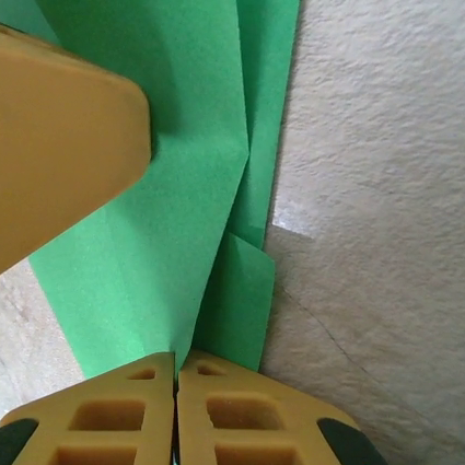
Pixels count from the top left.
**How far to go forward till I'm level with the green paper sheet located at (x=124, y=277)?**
Close to 0.011 m.

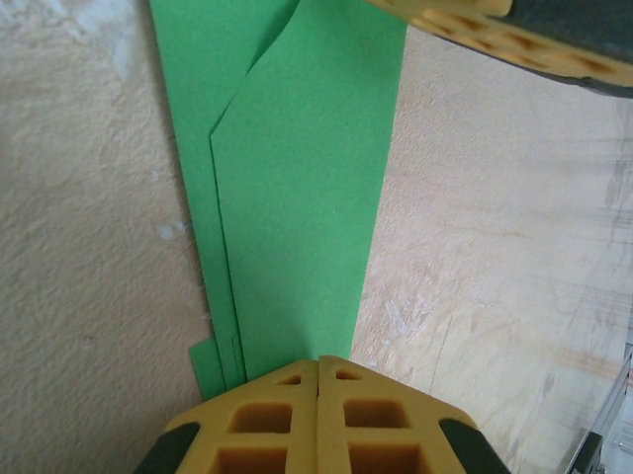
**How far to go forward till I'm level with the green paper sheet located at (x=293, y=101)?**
Close to 0.015 m.

